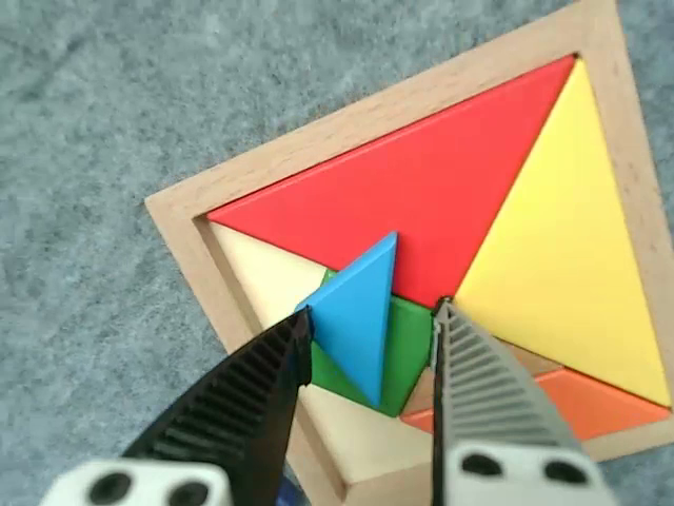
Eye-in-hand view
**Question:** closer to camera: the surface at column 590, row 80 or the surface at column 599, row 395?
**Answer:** The surface at column 590, row 80

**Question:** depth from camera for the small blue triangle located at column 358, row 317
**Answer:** 0.121 meters

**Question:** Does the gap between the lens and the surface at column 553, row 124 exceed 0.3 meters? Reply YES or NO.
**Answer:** NO

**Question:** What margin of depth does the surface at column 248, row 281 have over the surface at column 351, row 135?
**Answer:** 0.021 meters

